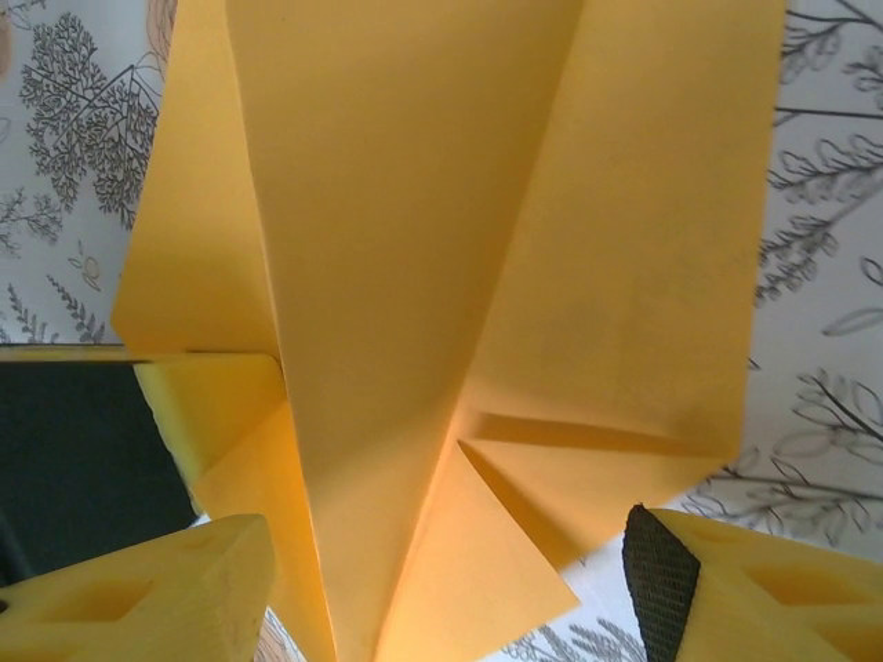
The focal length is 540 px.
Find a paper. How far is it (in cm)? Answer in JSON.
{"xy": [424, 137], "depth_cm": 10.7}
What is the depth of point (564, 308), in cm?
11.0
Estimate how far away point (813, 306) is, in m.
0.090
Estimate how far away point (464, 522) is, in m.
0.126
